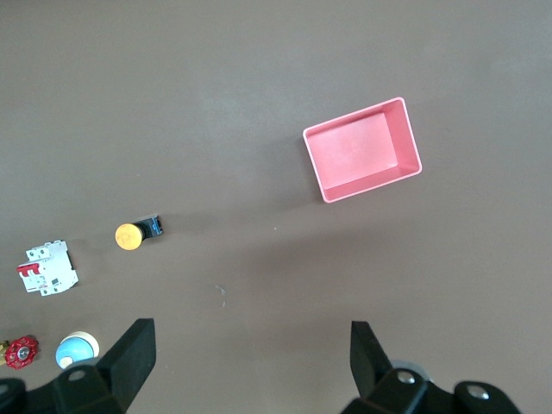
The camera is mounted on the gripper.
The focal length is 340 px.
* **the yellow button at <129, 236> horizontal side vs hand:** left
* **fingertips to the yellow button at <129, 236> along approach axis (millimetres):** 314
